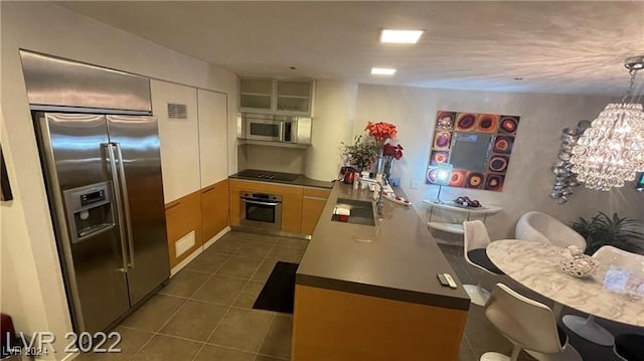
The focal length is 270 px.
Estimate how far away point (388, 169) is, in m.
3.854
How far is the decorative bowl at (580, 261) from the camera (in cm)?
207.2
